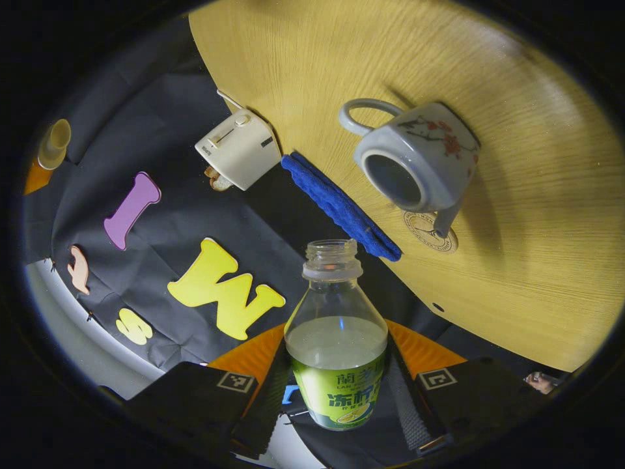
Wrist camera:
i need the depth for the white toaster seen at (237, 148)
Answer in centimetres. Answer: 36.7 cm.
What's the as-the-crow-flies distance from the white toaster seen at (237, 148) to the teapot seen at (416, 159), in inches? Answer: 15.4 in.
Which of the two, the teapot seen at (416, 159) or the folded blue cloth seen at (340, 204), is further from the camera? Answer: The folded blue cloth.
